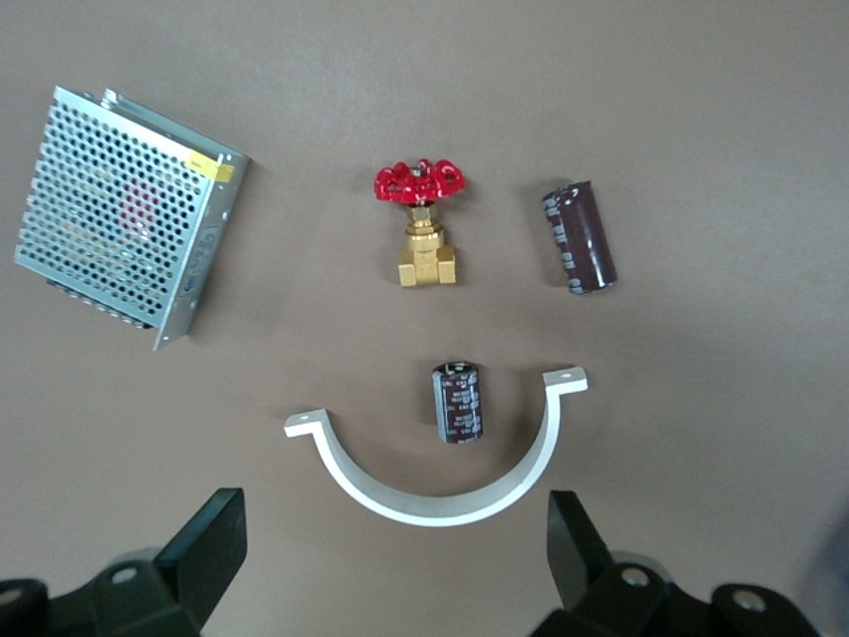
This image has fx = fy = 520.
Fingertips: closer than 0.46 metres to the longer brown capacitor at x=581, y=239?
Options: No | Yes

Yes

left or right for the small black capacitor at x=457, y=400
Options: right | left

right

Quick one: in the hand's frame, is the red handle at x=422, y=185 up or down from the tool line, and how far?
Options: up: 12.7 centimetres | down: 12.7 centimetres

up: 12.7 centimetres

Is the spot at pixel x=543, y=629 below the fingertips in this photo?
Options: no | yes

yes

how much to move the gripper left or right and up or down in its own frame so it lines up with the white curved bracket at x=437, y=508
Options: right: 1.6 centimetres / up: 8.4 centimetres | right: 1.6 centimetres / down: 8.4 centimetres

right: 1.6 centimetres / down: 8.4 centimetres

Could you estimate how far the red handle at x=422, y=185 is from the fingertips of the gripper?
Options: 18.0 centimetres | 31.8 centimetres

18.0 centimetres

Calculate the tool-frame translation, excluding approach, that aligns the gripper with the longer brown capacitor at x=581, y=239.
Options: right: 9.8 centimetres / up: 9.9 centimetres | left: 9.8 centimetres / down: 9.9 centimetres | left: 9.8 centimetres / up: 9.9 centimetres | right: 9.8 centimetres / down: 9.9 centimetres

right: 9.8 centimetres / up: 9.9 centimetres

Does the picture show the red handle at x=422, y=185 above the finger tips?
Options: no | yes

yes

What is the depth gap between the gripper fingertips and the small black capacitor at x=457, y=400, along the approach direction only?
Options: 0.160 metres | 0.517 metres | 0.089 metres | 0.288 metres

0.160 metres

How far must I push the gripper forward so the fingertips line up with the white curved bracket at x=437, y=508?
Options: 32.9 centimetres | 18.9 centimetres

18.9 centimetres

